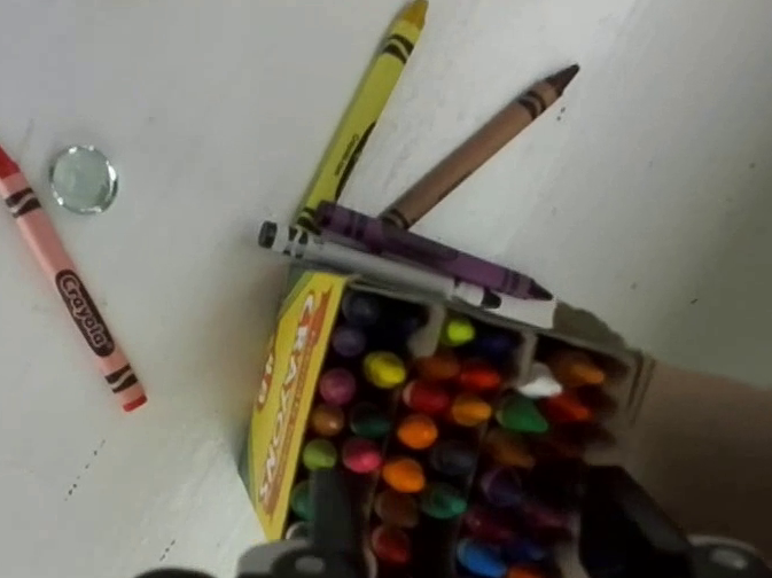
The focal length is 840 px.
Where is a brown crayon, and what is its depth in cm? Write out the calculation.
Pixel: (521, 112)
Edges: (391, 223), (575, 65)
Size in the image = √((575 - 391)² + (223 - 65)²) = 243 px
Actual size ≈ 8.0 cm
Distance = focal length × actual size / size in the image = 840 × 8.0 / 243 = 27.7 cm
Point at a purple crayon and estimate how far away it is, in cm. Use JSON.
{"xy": [383, 239], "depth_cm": 26.6}
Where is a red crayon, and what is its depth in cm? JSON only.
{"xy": [21, 202], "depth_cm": 24.9}
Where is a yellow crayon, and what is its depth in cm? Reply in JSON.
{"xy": [398, 44], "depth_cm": 26.1}
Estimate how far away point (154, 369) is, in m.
0.27
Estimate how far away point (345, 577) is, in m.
0.12
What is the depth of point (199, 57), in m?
0.25
